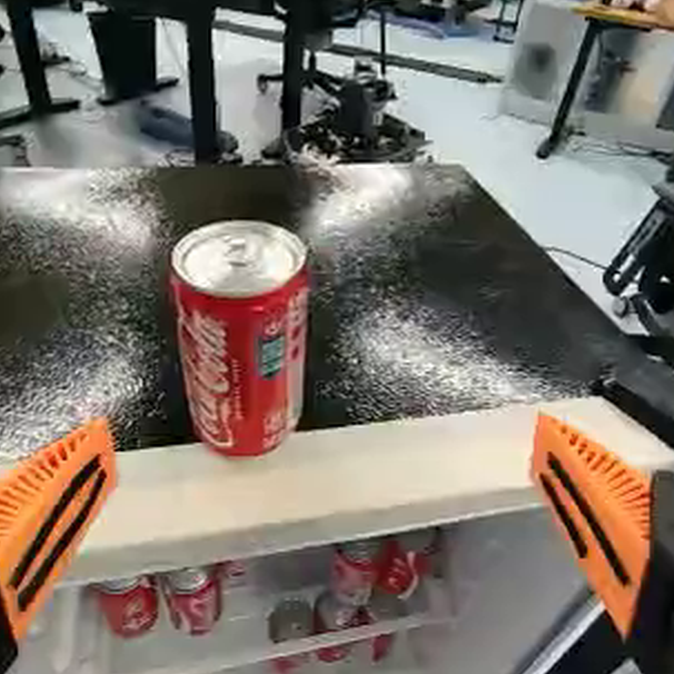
### The single red can at <239, 343> length?
Options: 24.4 centimeters | 11.2 centimeters | 16.5 centimeters
11.2 centimeters

### How far away does the single red can at <239, 343> sit from the point where this was shot?
Options: 46.7 centimeters | 10.0 centimeters | 21.6 centimeters
21.6 centimeters

### Do you know how wide the single red can at <239, 343> is?
Options: 5.6 centimeters | 3.7 centimeters | 8.6 centimeters | 13.1 centimeters
5.6 centimeters

